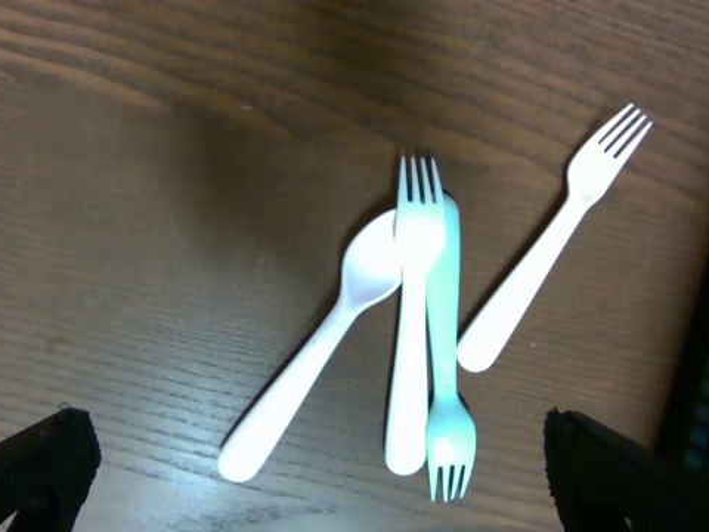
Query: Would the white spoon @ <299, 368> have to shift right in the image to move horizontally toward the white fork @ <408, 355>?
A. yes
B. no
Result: A
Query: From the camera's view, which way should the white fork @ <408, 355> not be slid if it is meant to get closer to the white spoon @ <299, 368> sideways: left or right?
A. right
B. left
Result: A
